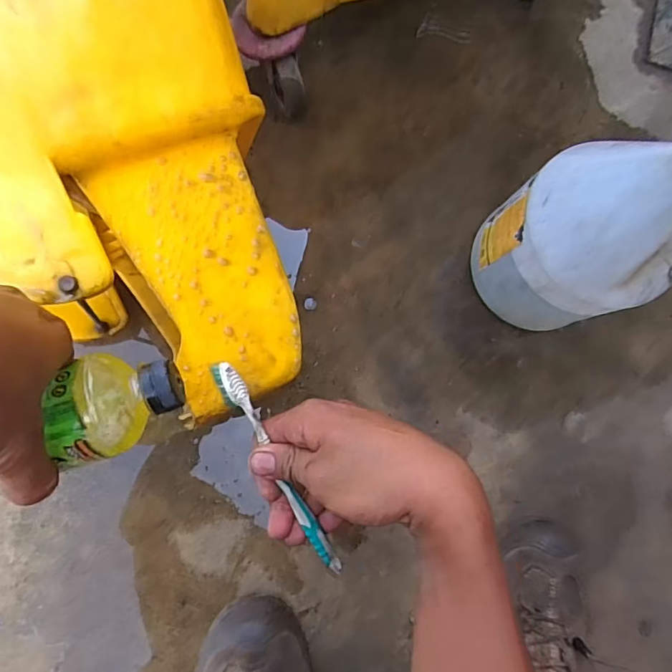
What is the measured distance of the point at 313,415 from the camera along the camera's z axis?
322mm

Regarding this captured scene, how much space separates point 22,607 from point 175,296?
1.198 feet

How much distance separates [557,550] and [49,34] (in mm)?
573

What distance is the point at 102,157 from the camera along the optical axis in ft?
1.05

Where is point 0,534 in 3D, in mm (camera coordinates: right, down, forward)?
(-320, 189, 478)

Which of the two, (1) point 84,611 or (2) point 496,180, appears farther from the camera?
(2) point 496,180

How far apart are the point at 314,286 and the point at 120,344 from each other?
213 millimetres

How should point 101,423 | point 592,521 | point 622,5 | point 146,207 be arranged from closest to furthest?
1. point 101,423
2. point 146,207
3. point 592,521
4. point 622,5

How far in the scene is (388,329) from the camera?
0.55 meters

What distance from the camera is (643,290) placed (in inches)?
15.90

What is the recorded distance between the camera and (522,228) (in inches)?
16.61

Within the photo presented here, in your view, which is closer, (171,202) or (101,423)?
(101,423)

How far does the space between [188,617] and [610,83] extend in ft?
2.45

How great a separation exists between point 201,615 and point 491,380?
37.9 centimetres

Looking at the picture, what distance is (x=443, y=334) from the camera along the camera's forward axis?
55.0 cm

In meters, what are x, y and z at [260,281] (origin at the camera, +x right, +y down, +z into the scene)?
(-0.054, -0.039, 0.357)

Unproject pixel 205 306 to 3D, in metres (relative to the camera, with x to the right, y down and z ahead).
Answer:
(-0.089, -0.020, 0.342)

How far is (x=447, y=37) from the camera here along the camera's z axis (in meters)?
0.59

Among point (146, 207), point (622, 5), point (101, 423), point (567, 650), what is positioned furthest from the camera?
point (622, 5)

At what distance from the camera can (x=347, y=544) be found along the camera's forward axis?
0.51 metres

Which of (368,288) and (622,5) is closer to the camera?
(368,288)

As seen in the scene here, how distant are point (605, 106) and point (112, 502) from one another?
701 mm

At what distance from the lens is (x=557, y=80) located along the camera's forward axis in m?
0.59
